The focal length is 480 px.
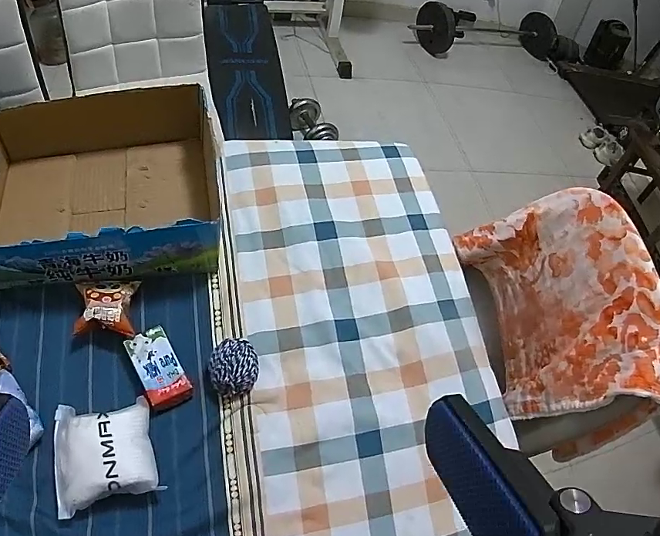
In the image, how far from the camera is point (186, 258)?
551 millimetres

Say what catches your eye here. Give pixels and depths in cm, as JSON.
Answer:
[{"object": "orange blanket", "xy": [578, 294], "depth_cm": 68.2}, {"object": "checked cloth", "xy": [347, 294], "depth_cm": 61.1}, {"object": "blue-white yarn ball", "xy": [233, 367], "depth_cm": 49.6}, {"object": "green-and-red carton", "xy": [158, 367], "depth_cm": 49.5}, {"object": "orange snack bag", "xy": [106, 309], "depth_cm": 49.5}, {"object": "white soft pack", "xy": [104, 460], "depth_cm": 41.9}]

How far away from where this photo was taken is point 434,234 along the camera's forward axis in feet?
2.26

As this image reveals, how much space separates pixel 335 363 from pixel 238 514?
0.679ft

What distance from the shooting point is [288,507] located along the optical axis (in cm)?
46.3

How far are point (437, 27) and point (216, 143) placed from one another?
205.9 cm

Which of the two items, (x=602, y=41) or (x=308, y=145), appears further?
(x=602, y=41)

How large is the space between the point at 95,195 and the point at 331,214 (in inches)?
13.42

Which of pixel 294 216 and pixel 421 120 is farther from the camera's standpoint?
pixel 421 120

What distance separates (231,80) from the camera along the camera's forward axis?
164.8cm

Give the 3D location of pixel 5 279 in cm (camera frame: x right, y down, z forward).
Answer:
(-39.8, 1.6, 49.1)

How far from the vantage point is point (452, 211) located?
1.74 metres

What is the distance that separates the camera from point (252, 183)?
677 millimetres

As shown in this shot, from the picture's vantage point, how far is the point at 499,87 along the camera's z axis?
7.501 ft

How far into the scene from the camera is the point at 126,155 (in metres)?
0.66

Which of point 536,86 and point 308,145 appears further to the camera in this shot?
point 536,86

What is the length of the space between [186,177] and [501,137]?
5.852 ft

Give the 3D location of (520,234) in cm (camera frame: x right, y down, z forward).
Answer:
(33.5, -5.5, 78.0)
